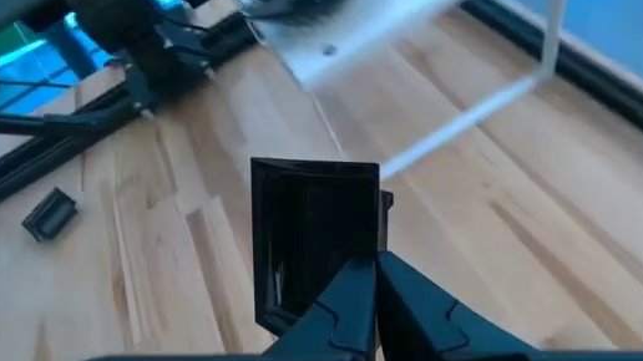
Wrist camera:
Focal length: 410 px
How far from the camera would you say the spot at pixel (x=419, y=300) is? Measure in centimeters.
7 centimeters, roughly.

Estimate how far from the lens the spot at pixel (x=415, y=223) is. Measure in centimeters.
It's roughly 36 centimeters from the lens.

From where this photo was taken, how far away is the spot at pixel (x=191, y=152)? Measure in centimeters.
Roughly 52 centimeters from the viewpoint.

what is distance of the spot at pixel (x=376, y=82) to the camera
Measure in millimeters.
The spot at pixel (x=376, y=82) sits about 472 millimeters away.

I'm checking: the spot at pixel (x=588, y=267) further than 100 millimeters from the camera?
yep

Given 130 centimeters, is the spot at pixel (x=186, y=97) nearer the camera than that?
yep

